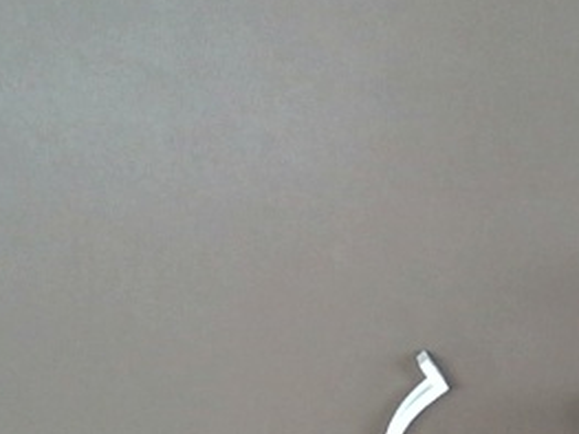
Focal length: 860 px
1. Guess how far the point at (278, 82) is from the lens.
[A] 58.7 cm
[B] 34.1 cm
[A]
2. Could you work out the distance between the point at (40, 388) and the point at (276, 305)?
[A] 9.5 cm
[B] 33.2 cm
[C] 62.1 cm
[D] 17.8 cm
[D]
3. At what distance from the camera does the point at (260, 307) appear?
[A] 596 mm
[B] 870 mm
[A]
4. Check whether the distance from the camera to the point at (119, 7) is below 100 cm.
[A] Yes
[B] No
[A]
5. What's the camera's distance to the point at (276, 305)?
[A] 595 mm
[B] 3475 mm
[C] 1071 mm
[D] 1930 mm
[A]
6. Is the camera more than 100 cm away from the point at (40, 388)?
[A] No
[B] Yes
[A]
